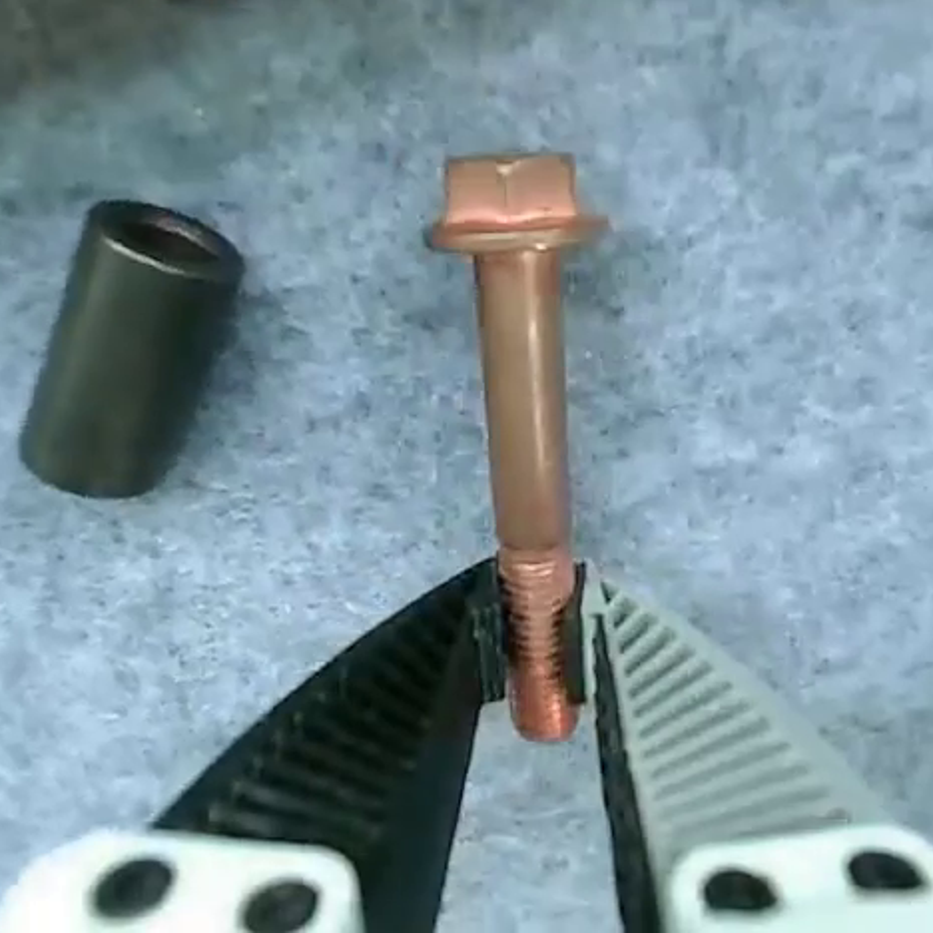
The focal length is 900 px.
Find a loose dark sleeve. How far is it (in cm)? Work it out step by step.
Pixel: (128, 347)
Endpoints: (91, 494), (175, 211)
Size in pixels = √((175 − 91)² + (494 − 211)²) = 295 px
Physical size ≈ 3.7 cm
Depth = focal length × physical size ÷ size in pixels = 900 × 3.7 ÷ 295 = 11.3 cm
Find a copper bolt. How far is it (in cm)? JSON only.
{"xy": [519, 373], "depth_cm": 10.3}
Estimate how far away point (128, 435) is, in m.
0.109
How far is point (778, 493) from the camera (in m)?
0.124
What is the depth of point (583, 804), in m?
0.150
